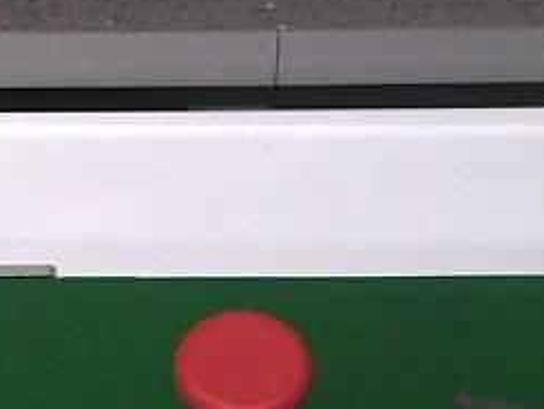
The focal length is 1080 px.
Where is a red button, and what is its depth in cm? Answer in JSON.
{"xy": [244, 363], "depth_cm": 31.0}
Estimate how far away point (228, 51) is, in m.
0.555
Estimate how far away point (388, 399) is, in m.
0.380
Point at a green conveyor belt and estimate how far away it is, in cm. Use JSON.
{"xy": [16, 401], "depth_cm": 38.6}
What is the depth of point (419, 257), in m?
0.506
